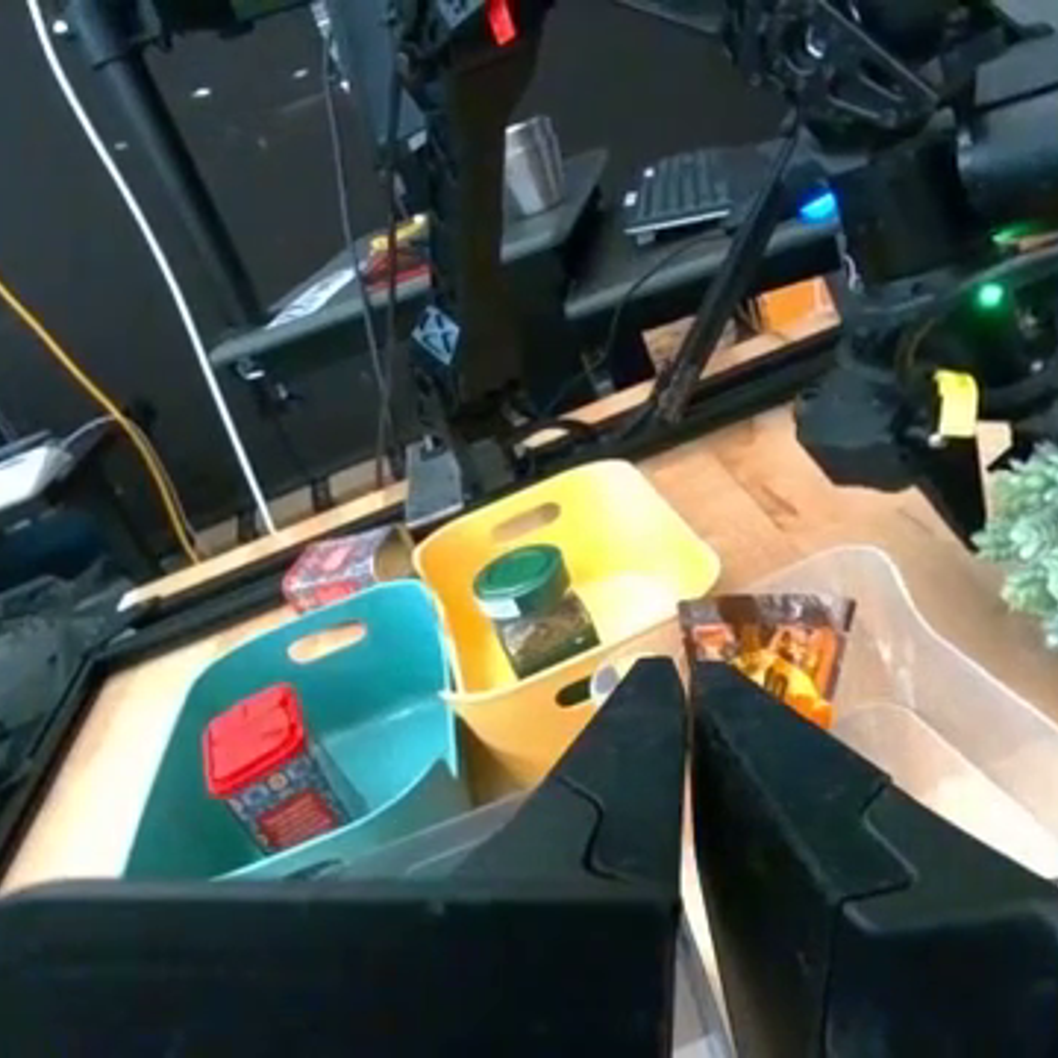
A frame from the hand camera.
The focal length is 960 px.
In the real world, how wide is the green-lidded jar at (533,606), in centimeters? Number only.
4

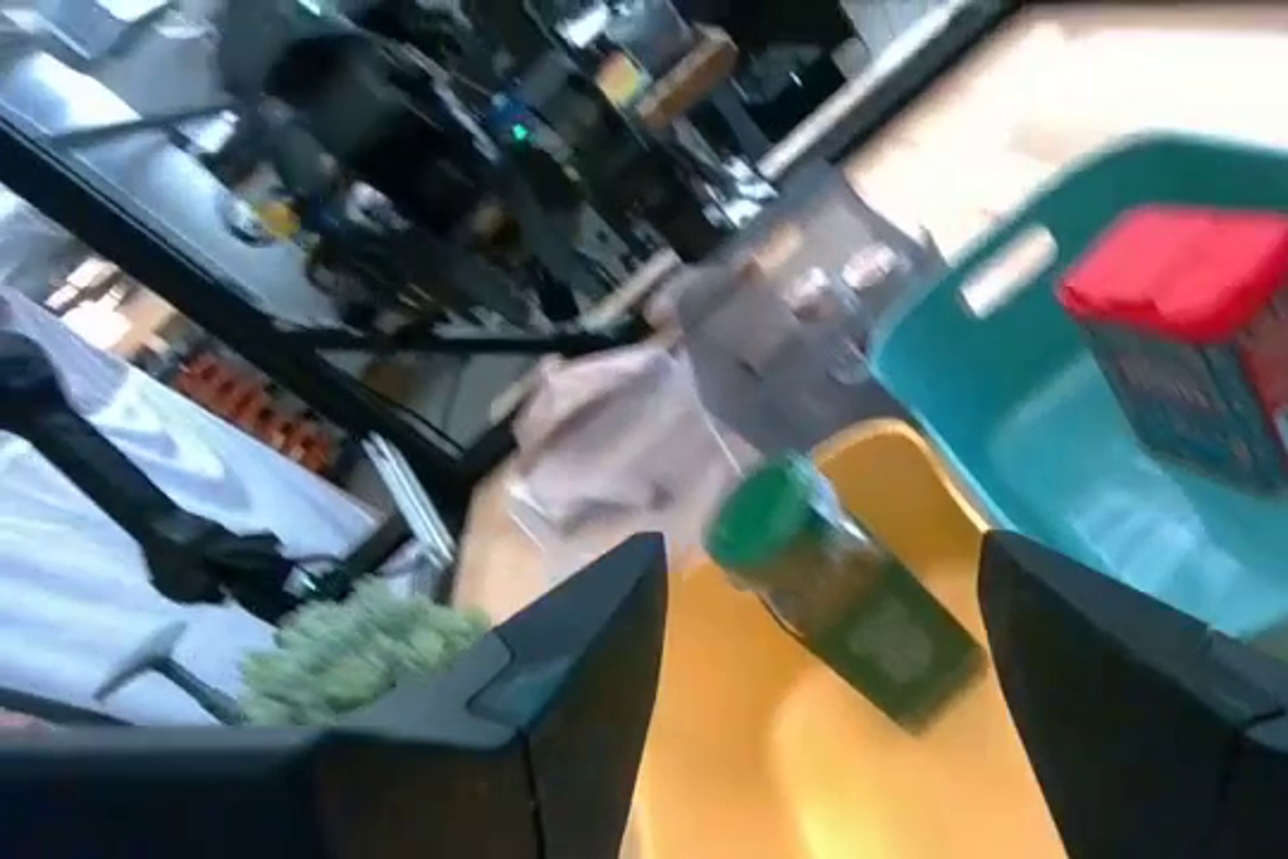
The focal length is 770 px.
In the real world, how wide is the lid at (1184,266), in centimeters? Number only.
6

